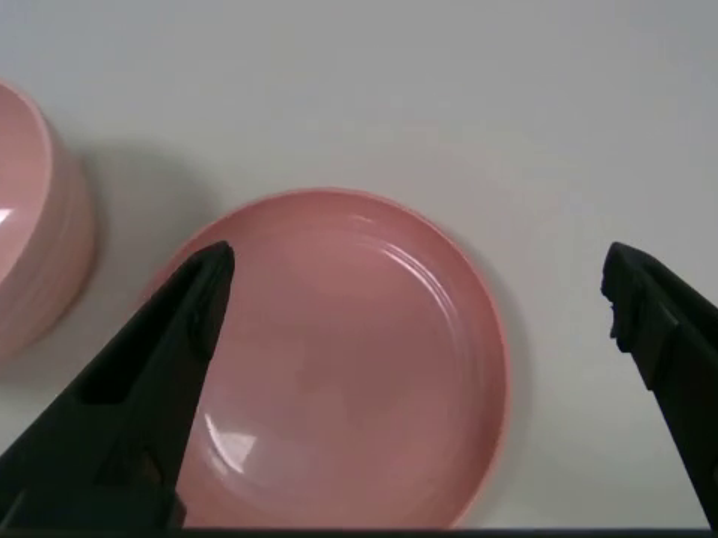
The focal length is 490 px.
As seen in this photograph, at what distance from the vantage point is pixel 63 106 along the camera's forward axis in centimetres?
31.3

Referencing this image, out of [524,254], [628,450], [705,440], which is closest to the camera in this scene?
[705,440]

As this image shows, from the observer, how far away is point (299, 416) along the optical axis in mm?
223

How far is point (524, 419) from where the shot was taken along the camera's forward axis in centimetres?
20.5

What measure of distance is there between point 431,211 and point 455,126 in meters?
0.05

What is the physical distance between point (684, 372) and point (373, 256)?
0.511 feet

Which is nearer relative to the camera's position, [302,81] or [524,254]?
[524,254]

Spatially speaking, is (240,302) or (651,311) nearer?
(651,311)

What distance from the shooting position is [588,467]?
0.19 m

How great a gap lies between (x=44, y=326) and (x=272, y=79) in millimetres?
180

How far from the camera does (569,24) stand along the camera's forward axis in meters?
0.28

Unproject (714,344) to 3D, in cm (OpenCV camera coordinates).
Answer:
(6.8, 1.5, 8.9)

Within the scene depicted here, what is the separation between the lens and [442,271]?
0.715 ft

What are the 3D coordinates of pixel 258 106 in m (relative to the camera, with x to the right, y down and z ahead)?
(-0.059, -0.095, 0.289)

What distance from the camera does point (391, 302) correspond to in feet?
0.75

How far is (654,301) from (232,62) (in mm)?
284

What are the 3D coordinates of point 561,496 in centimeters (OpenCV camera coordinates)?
(8.2, 9.3, 19.2)

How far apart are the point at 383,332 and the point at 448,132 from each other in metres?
0.12

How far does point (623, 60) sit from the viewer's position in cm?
26.3

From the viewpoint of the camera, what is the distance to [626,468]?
0.627 feet

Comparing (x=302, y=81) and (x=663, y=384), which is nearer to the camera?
(x=663, y=384)

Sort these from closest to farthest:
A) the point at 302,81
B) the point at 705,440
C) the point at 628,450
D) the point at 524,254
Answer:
1. the point at 705,440
2. the point at 628,450
3. the point at 524,254
4. the point at 302,81

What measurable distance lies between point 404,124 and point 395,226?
74 mm
